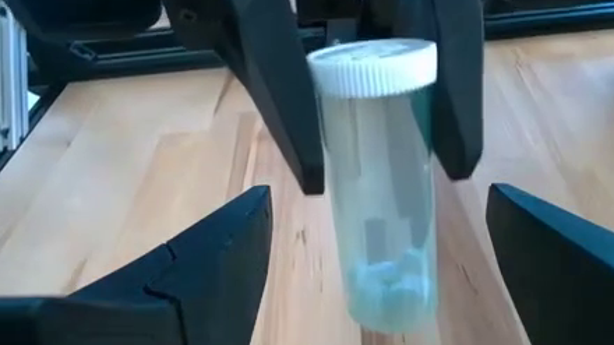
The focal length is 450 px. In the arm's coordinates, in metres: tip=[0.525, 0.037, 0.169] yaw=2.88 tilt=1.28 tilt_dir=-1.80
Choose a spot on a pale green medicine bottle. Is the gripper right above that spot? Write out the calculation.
Pale green medicine bottle: pixel (373, 74)
Where the gripper would land: (387, 201)
Gap right in the picture ≈ -0.001 m
Gap up in the picture ≈ 0.001 m
Picture right, in the arm's axes = (cos(yaw), sin(yaw)) = (cos(2.88), sin(2.88)) = (-0.966, 0.259)
Picture up, in the arm's axes = (-sin(yaw), cos(yaw)) = (-0.259, -0.966)
Move = gap right × picture right + gap up × picture up = -0.001 × (-0.966, 0.259) + 0.001 × (-0.259, -0.966) = (0.001, -0.001) m
Goal = tip + move = (0.525, 0.037) + (0.001, -0.001) = (0.526, 0.036) m
Length of the move = √(0.001² + (-0.001)²) = 0.001 m
Lined up (within 0.02 m)? 0.001 < 0.02, so yes
